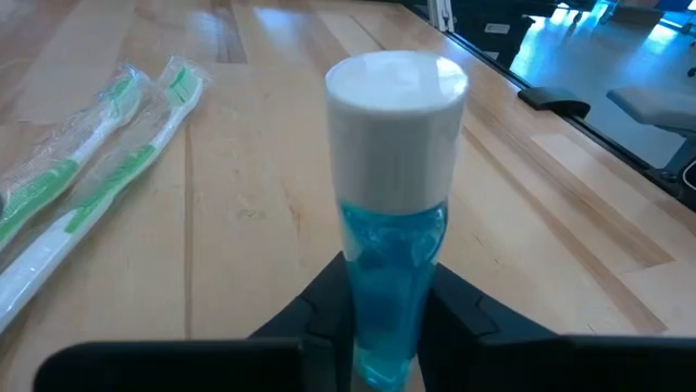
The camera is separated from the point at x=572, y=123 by 27.5 cm.
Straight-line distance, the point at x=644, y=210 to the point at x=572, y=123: 10.0 cm.
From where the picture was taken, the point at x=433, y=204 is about 5.8 cm away.
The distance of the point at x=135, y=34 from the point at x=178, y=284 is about 24.8 cm.
